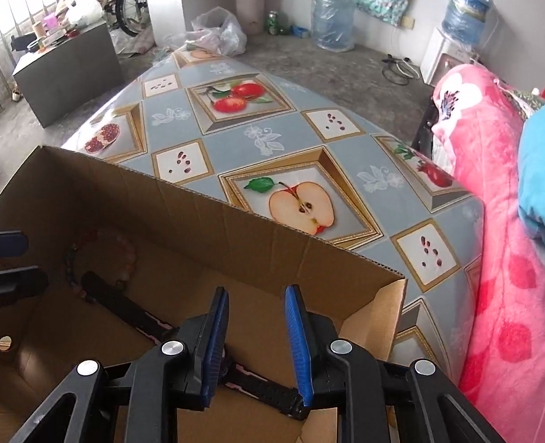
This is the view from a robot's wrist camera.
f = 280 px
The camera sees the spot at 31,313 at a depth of 199 mm.
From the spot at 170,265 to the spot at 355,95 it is 1288 mm.
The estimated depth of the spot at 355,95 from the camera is 1223 mm.
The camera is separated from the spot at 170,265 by 242 mm.
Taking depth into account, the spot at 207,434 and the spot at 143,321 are 111 mm apart.
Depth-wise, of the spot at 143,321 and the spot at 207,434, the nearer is the spot at 207,434.
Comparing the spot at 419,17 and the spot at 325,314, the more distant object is the spot at 419,17.
